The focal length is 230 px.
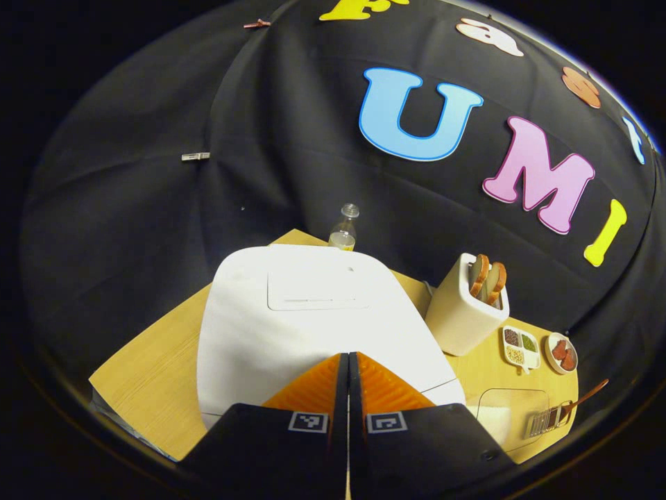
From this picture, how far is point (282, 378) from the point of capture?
0.139 m

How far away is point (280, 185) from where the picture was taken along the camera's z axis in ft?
2.084

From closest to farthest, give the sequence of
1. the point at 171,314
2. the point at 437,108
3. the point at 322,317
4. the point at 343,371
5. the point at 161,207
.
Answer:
the point at 343,371
the point at 322,317
the point at 171,314
the point at 437,108
the point at 161,207

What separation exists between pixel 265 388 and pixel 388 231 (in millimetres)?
536

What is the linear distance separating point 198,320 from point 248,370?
0.265m

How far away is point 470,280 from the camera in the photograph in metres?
0.363

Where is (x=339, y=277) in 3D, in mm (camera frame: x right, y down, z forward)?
(7, 35, 250)

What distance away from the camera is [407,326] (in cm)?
20.2

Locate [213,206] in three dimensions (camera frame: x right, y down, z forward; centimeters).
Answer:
(-42.5, -17.5, 69.3)

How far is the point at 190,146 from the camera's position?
53.8 cm

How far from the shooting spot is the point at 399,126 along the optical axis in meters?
0.469

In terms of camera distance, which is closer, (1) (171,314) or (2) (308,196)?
(1) (171,314)

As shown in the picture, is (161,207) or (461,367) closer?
(461,367)

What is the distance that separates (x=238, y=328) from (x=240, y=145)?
0.664 m

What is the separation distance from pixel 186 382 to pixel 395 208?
626 mm

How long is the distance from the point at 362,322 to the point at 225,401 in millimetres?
147

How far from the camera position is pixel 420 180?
51.0 centimetres

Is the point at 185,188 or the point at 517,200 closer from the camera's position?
the point at 517,200

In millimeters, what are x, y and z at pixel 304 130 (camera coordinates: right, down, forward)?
(-86, -376, 535)

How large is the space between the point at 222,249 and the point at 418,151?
0.750m

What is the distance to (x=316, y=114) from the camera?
50.8 centimetres

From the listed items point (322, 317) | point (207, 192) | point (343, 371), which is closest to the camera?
point (343, 371)

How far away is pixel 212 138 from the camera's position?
579 millimetres
